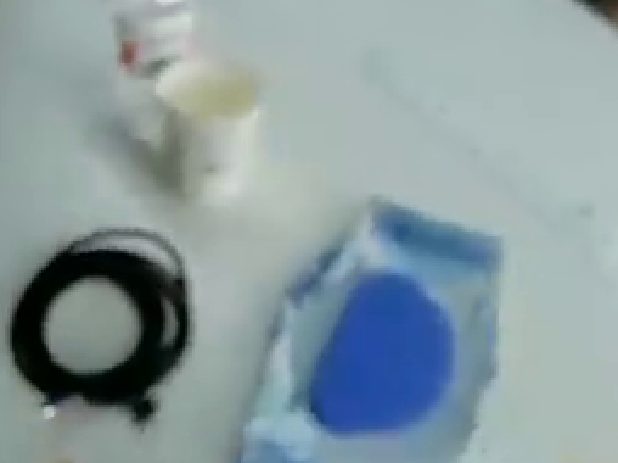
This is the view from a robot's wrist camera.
The length of the paper cup located at (208, 96) is about 99 mm.
The distance between the lens and the paper cup located at (208, 96) is 314 mm.
